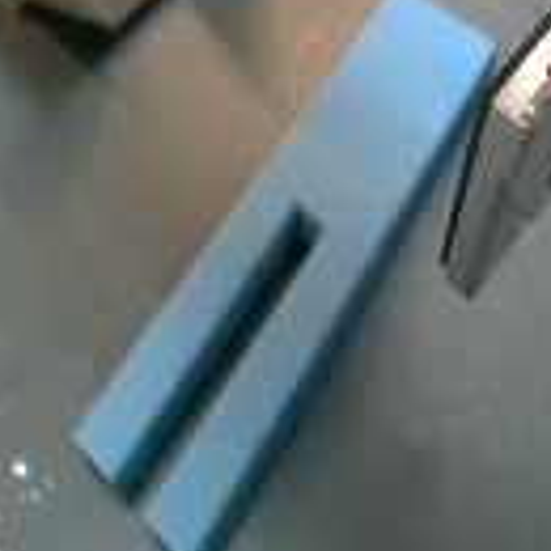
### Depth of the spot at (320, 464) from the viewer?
17.7 cm.

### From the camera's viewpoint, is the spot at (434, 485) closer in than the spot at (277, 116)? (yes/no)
Yes.

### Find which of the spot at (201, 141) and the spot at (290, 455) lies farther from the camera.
The spot at (201, 141).

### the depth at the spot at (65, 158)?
21.8 cm.

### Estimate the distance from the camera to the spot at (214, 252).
18.5 cm.

